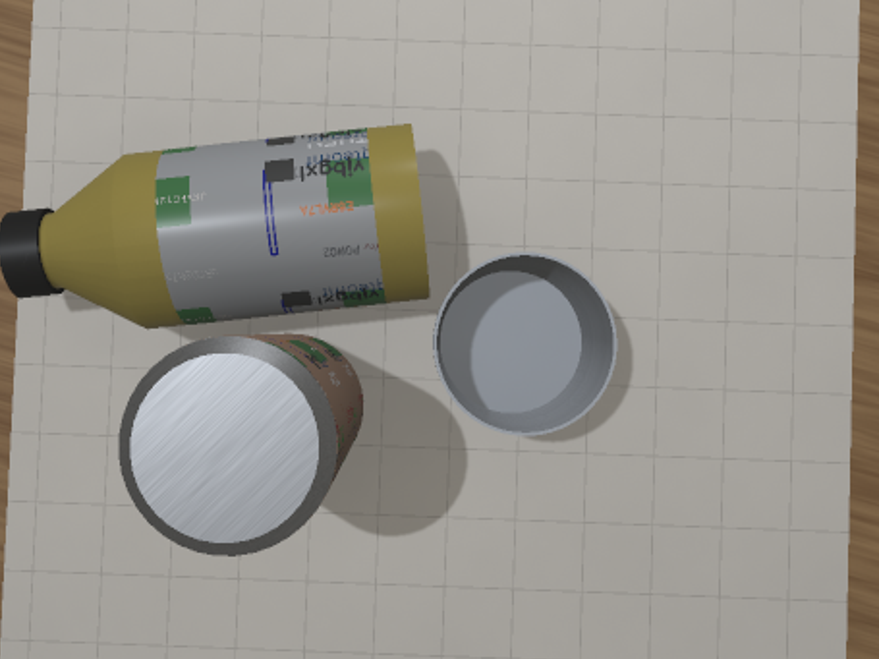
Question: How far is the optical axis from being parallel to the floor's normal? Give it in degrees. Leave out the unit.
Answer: 2

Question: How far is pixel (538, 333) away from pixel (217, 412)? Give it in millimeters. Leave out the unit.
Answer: 162

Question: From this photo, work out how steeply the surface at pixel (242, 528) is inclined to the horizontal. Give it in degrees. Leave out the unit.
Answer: 1

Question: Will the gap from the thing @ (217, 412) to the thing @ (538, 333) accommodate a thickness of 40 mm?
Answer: no

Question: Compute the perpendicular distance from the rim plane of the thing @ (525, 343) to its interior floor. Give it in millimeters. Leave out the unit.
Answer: 47

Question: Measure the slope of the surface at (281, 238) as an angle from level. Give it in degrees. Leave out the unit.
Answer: 14

